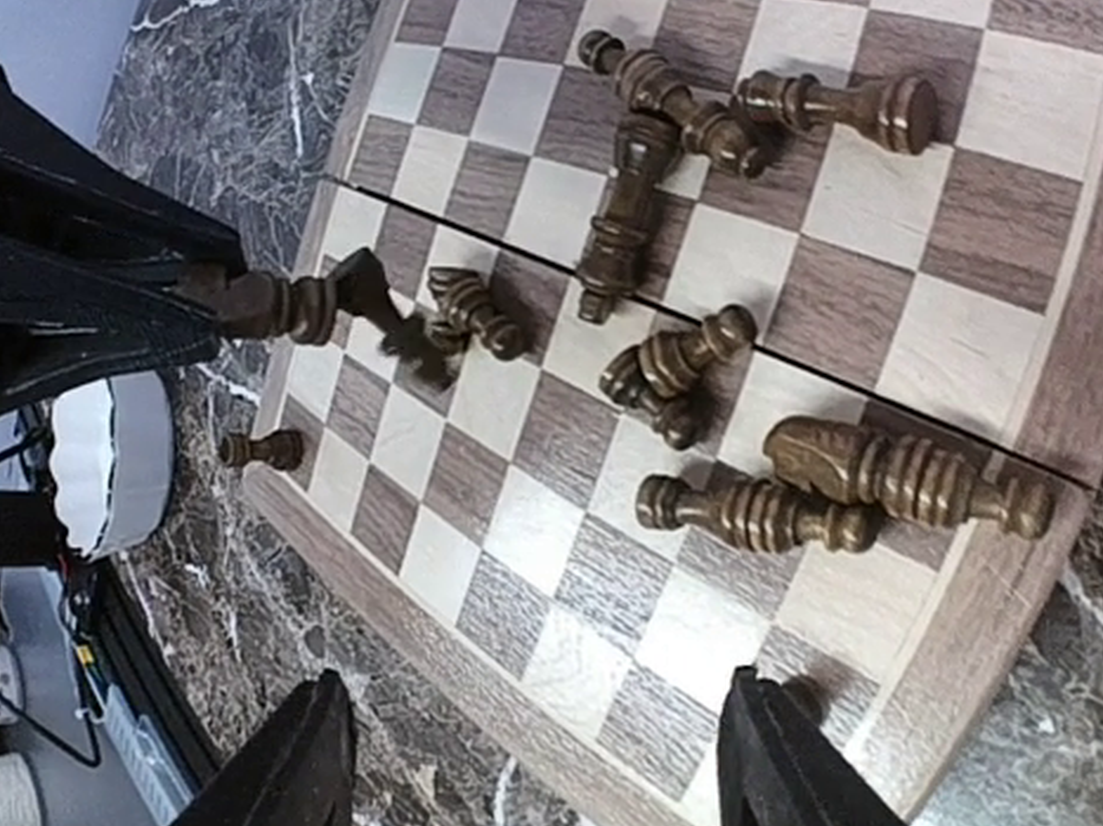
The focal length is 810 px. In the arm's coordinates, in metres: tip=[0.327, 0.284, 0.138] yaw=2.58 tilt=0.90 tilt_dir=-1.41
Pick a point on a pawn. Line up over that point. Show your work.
Pawn: pixel (756, 515)
Where the gripper would land: (819, 597)
Offset right in the image ≈ -0.010 m
Offset up in the image ≈ 0.021 m
Image right, in the arm's axes = (cos(yaw), sin(yaw)) = (cos(2.58), sin(2.58)) = (-0.846, 0.533)
Image up, in the arm's axes = (-sin(yaw), cos(yaw)) = (-0.533, -0.846)
Move = offset right · image right + offset up · image up = -0.010 · (-0.846, 0.533) + 0.021 · (-0.533, -0.846) = (-0.003, -0.023) m
New position = tip + move = (0.327, 0.284) + (-0.003, -0.023) = (0.324, 0.261) m
Length of the move = √((-0.003)² + (-0.023)²) = 0.023 m
Lined up to begin with (within 0.02 m)? 0.023 ≥ 0.02, so no
